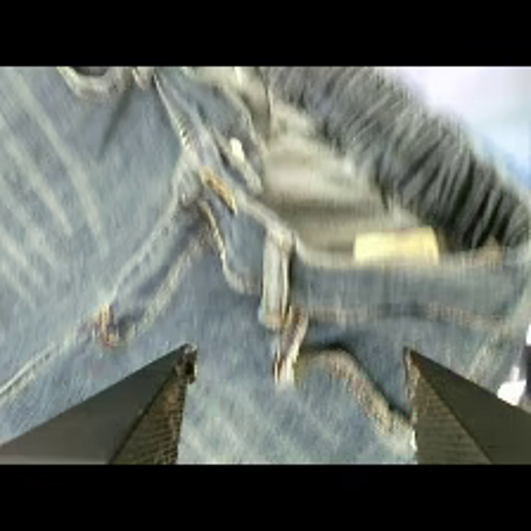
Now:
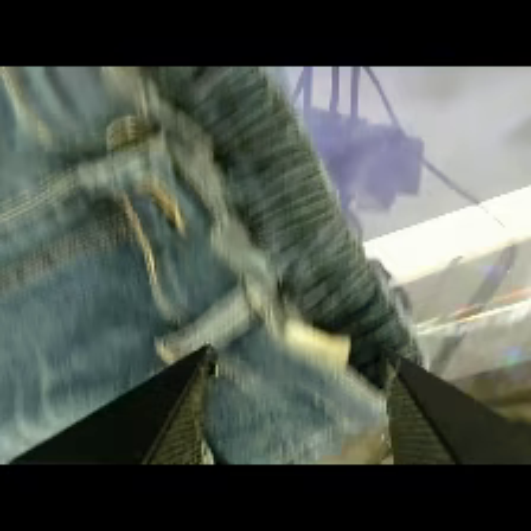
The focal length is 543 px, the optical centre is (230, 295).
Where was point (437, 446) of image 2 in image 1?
on the gripper
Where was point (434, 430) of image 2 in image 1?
on the gripper
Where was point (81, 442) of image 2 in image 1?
on the gripper
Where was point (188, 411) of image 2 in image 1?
on the gripper
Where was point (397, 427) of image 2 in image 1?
on the gripper
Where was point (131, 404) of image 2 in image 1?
on the gripper
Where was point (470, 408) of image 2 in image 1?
on the gripper
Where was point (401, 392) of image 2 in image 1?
on the gripper
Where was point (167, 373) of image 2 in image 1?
on the gripper
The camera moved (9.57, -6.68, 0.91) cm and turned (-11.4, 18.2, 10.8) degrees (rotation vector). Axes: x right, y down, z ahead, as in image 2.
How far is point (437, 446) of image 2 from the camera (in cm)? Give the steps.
Same point in image 1: it moves with the camera, so can't triangulate
Estimated depth: about 11.9 cm
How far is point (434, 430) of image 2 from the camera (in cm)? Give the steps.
Same point in image 1: it moves with the camera, so can't triangulate
Estimated depth: about 12.0 cm
